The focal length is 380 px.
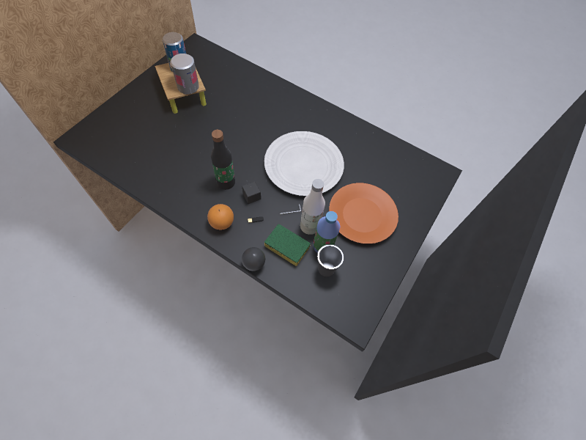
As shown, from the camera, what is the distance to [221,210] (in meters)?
1.100

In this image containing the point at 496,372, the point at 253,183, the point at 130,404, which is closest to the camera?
the point at 253,183

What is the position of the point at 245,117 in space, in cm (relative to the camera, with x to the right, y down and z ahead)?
(-17.2, -36.7, 136.7)

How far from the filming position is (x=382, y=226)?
1.177m

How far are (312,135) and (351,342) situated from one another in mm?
695

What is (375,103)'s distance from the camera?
234.0 centimetres

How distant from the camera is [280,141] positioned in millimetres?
1299

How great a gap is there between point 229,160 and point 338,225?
37.0 centimetres

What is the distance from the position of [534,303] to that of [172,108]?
5.877ft

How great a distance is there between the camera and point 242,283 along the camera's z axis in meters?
1.747

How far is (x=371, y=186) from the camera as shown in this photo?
122.9 cm

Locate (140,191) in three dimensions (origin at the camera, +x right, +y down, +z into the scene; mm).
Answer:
(-481, -89, 1198)

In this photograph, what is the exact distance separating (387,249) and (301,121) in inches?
22.08

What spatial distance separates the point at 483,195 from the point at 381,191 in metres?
1.117

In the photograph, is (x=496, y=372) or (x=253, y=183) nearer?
(x=253, y=183)

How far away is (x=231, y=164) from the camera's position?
3.730 feet

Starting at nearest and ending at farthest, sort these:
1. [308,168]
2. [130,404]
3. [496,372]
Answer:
[308,168], [130,404], [496,372]

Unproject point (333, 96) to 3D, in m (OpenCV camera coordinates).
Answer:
(0.251, -0.761, 2.348)

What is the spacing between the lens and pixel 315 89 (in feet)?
7.763

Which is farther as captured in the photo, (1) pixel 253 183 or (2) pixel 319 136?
(2) pixel 319 136

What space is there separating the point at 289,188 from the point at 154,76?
715mm

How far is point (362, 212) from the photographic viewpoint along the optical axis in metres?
1.201
